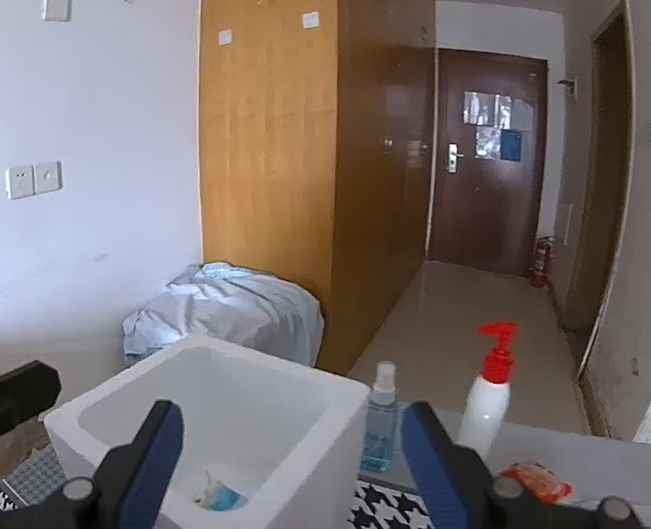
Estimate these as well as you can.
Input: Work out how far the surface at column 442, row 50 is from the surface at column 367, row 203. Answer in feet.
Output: about 8.0 ft
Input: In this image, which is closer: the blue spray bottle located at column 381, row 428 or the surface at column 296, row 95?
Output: the blue spray bottle located at column 381, row 428
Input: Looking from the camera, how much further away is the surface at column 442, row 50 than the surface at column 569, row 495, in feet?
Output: about 9.7 ft
